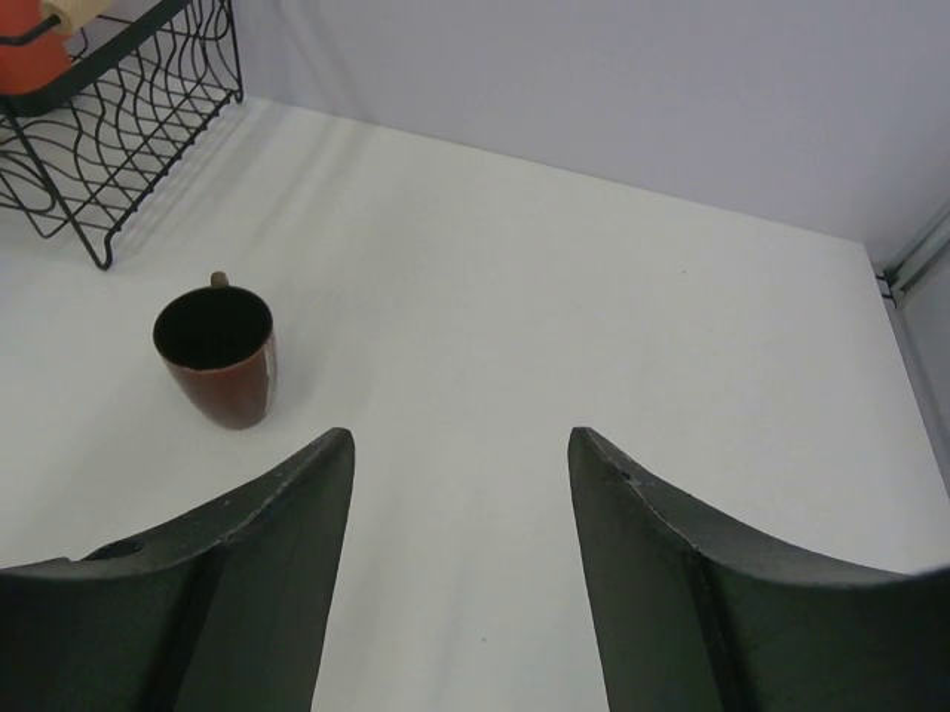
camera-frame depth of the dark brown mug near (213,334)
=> Roughly 375 millimeters.
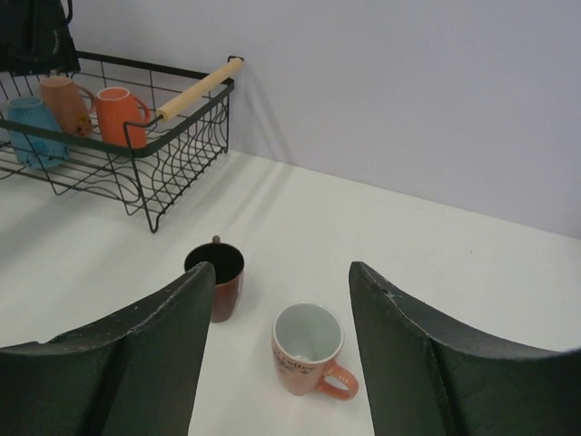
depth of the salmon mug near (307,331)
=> Roughly 381 millimeters.
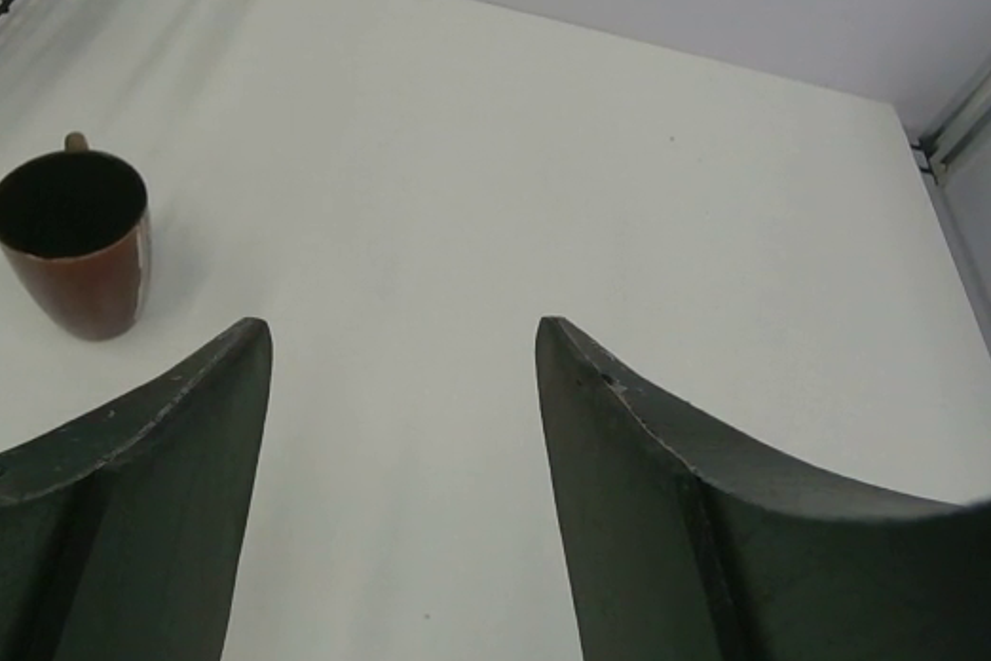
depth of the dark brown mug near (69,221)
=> Roughly 367 millimeters.
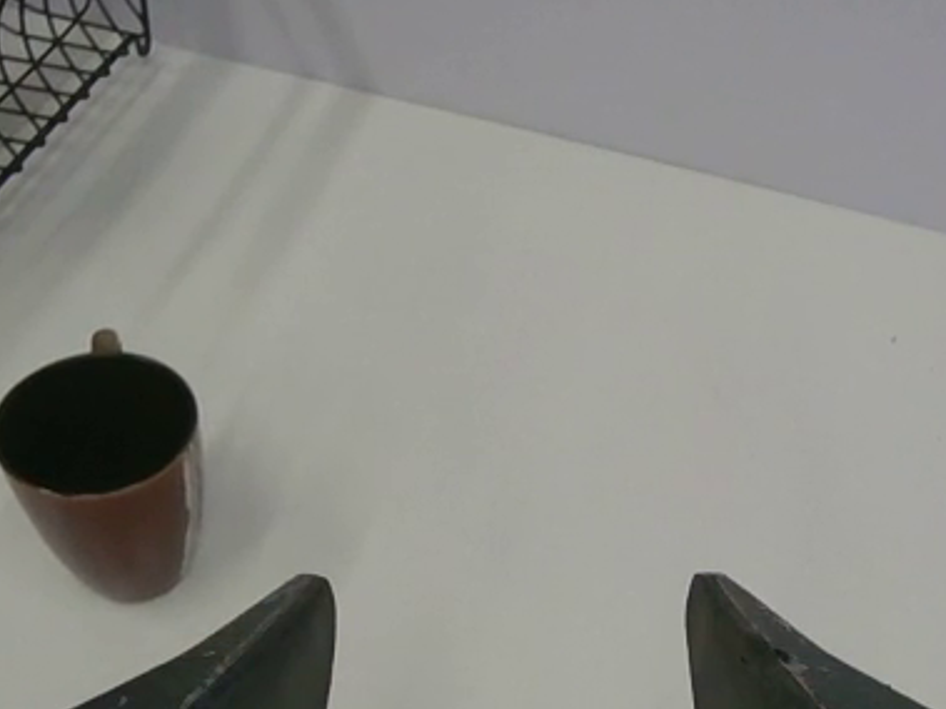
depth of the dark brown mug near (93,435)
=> Roughly 366 millimeters.
